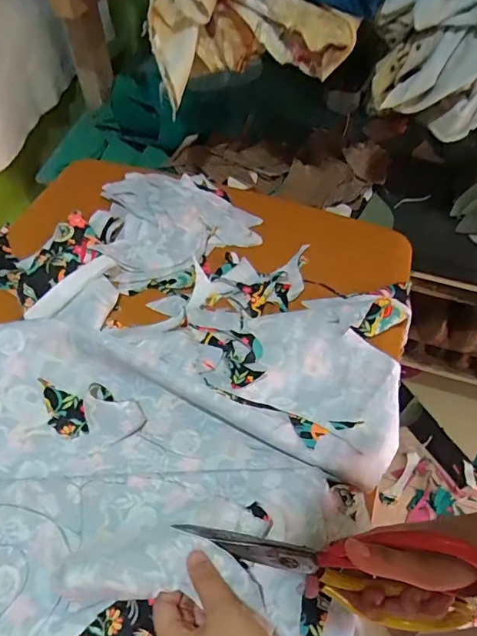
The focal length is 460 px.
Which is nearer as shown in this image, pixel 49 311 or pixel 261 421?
pixel 261 421

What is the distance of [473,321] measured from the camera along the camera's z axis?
823 millimetres

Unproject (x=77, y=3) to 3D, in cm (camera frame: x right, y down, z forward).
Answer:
(-22.0, -42.3, 71.6)

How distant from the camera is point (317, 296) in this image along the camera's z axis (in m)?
0.53

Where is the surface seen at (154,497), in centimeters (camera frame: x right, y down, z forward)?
(-7.1, 15.3, 36.7)

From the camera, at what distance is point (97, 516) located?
36.2 centimetres

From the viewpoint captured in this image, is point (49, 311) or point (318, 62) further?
point (318, 62)

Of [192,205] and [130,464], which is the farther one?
[192,205]

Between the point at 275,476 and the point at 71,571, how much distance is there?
0.17 metres

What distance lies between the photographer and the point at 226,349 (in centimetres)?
46.8

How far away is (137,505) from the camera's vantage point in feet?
1.20

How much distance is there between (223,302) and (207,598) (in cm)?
31.2

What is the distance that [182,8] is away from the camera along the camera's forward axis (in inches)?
22.05

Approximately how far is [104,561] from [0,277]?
1.172 ft

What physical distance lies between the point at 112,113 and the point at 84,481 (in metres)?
0.69

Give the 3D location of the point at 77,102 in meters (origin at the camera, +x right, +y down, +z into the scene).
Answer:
(-0.296, -0.386, 0.929)

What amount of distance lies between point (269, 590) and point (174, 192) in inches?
18.03

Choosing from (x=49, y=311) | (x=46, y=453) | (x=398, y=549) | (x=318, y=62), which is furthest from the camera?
(x=318, y=62)

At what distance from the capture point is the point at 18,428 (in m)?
0.42

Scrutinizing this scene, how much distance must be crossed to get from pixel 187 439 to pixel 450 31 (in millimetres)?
481

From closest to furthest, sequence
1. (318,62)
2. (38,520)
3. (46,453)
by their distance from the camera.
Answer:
(38,520) → (46,453) → (318,62)

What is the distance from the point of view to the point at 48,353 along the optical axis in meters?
0.44

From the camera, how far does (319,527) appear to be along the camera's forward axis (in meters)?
0.36
